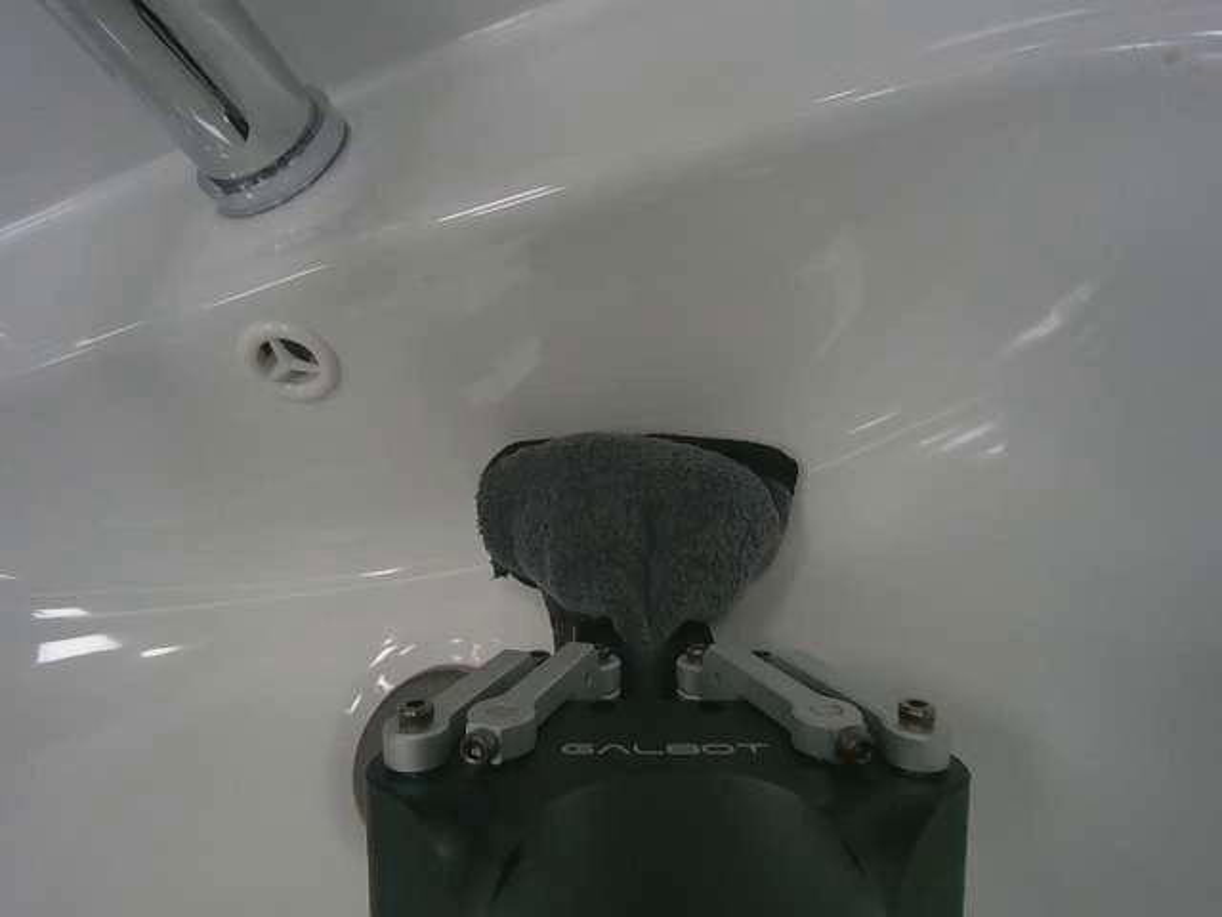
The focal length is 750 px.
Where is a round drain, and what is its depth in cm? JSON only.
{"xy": [291, 358], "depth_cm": 22.5}
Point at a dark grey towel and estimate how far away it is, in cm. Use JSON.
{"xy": [701, 520], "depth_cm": 17.2}
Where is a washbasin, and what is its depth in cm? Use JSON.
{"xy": [898, 243], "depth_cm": 17.7}
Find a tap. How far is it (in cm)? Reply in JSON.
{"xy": [260, 134], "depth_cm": 22.0}
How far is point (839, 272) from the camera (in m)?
0.187
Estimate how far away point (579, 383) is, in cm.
22.1
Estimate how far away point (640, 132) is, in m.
0.191
